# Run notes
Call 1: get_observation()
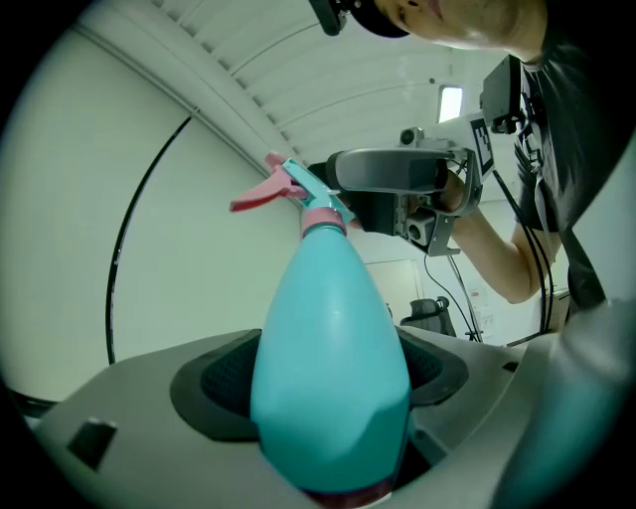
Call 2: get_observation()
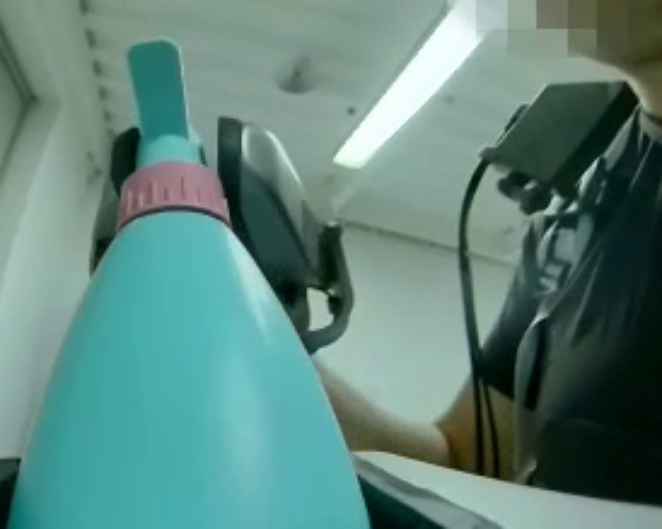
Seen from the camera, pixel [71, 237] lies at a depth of 2.23 metres.
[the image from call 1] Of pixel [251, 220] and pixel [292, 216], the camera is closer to pixel [251, 220].
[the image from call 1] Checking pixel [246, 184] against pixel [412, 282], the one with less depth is pixel [246, 184].
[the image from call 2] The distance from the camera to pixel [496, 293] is 3.80 metres.
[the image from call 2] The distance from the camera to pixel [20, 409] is 1.66 metres.
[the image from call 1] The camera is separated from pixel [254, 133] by 1.16 metres.
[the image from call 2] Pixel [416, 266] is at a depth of 3.62 metres.
